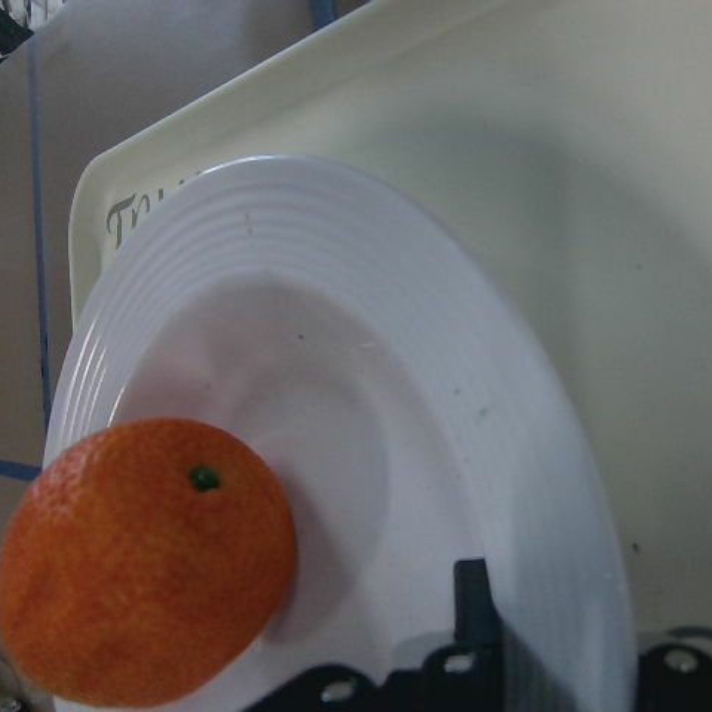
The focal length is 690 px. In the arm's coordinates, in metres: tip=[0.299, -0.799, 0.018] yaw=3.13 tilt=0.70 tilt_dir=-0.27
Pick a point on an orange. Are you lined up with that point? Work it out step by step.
Orange: pixel (146, 559)
Spot straight below the gripper: (534, 590)
Offset right in the picture: about -0.067 m
Offset up in the picture: about 0.011 m
Picture right, in the arm's axes = (cos(yaw), sin(yaw)) = (cos(3.13), sin(3.13)) = (-1.000, 0.012)
Picture up, in the arm's axes = (-sin(yaw), cos(yaw)) = (-0.012, -1.000)
Move = offset right * picture right + offset up * picture up = -0.067 * (-1.000, 0.012) + 0.011 * (-0.012, -1.000) = (0.067, -0.012) m
New position = tip + move = (0.299, -0.799) + (0.067, -0.012) = (0.366, -0.811) m
Length of the move = sqrt(0.067^2 + (-0.012)^2) = 0.068 m
Lined up (within 0.02 m)? 0.068 >= 0.02, so no
